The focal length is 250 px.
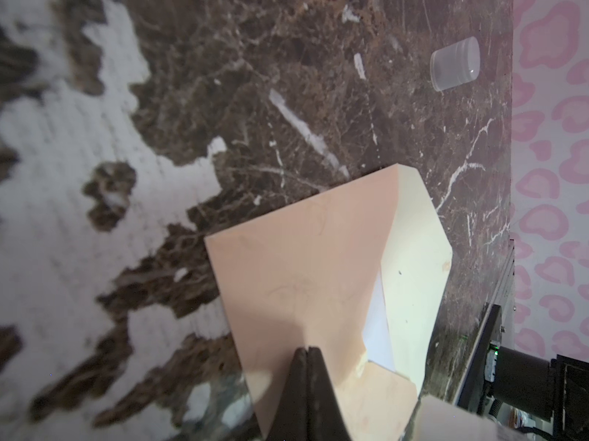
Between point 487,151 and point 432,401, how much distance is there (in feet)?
1.066

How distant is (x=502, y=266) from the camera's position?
429 millimetres

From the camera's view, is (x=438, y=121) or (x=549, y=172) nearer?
(x=438, y=121)

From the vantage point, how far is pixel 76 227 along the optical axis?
0.054 meters

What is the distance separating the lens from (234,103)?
0.075 meters

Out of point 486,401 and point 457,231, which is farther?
point 486,401

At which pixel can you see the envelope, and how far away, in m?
(297, 275), 0.094 m

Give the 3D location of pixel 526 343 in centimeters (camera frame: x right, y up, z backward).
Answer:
(54.9, -27.0, -55.8)

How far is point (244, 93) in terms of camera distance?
7.8cm

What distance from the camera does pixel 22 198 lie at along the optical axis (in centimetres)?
4.9

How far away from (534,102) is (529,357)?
1.364 feet

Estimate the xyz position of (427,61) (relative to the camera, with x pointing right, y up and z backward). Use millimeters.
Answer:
(93, 104, -167)

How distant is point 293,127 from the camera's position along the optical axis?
0.298 feet

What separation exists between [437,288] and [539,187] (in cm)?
46.5

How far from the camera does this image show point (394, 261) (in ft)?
0.479

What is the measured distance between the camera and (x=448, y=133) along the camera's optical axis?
7.91 inches

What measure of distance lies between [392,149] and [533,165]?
52.3 cm

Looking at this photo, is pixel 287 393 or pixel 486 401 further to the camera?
pixel 486 401

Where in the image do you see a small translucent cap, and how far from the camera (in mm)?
[455, 63], 161 mm
